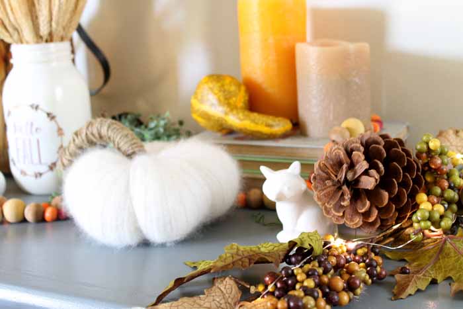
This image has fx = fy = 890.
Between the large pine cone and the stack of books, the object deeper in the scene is the stack of books.
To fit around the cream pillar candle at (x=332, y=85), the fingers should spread 7 centimeters.
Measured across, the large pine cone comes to 9 centimeters.
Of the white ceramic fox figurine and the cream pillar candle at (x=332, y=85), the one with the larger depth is the cream pillar candle.
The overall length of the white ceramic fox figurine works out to 7 centimeters.
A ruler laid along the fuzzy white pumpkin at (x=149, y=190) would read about 15 centimeters.
